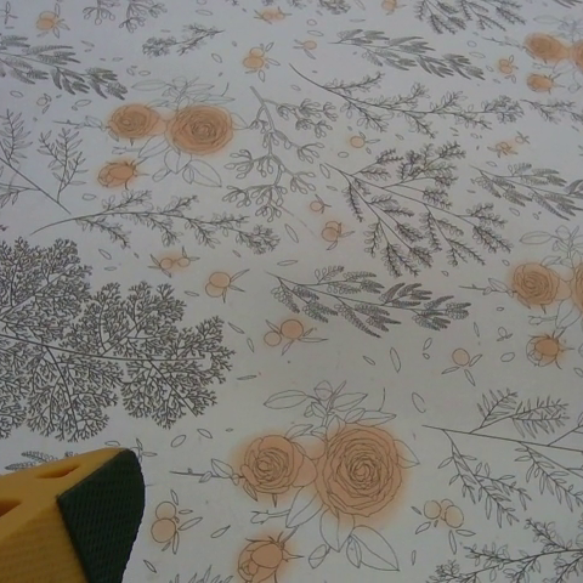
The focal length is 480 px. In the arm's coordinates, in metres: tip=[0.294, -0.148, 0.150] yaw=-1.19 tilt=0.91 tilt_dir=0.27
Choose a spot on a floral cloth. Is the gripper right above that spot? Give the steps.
Floral cloth: at (363, 261)
Spot straight below the gripper: (331, 502)
Error right in the picture ≈ 0.015 m
Error up in the picture ≈ 0.124 m
Picture right, in the arm's axes = (cos(yaw), sin(yaw)) = (cos(-1.19), sin(-1.19)) = (0.372, -0.928)
Picture up, in the arm's axes = (-sin(yaw), cos(yaw)) = (0.928, 0.372)
Move = error right × picture right + error up × picture up = 0.015 × (0.372, -0.928) + 0.124 × (0.928, 0.372) = (0.121, 0.032) m
Target = tip + move = (0.294, -0.148) + (0.121, 0.032) = (0.415, -0.116) m
Length of the move = √(0.121² + 0.032²) = 0.125 m
Lined up (within 0.02 m)? 0.125 ≥ 0.02, so no
